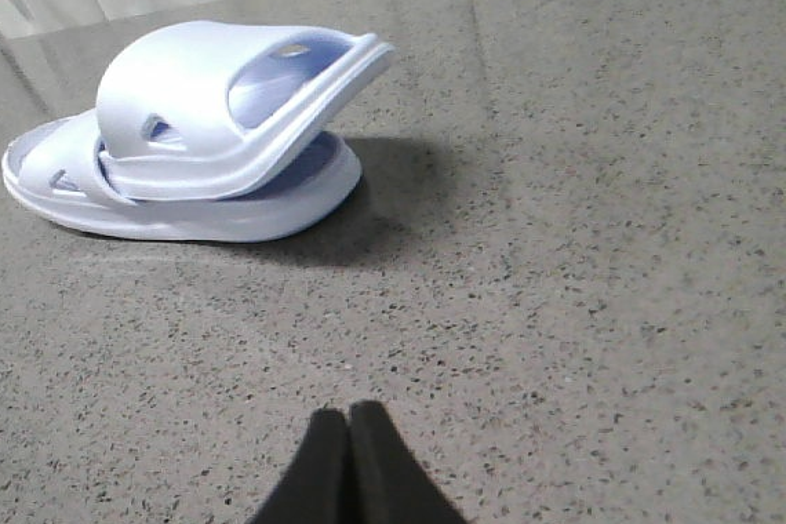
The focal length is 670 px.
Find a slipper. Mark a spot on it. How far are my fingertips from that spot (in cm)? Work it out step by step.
Where the fingertips would meet: pixel (354, 455), depth ≈ 11.7 cm
Slipper: pixel (211, 111), depth ≈ 26.0 cm
Forward = object depth - fingertip depth = 26.0 - 11.7 = 14.3 cm
Right of the fingertips ≈ -5.4 cm
Down from the fingertips ≈ -9.4 cm
Straight-line distance = sqrt(forward^2 + right^2 + down^2) = sqrt(14.3^2 + (-5.4)^2 + (-9.4)^2) = 17.9 cm
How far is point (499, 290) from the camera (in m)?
0.258
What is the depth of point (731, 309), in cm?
21.8
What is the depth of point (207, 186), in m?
0.282
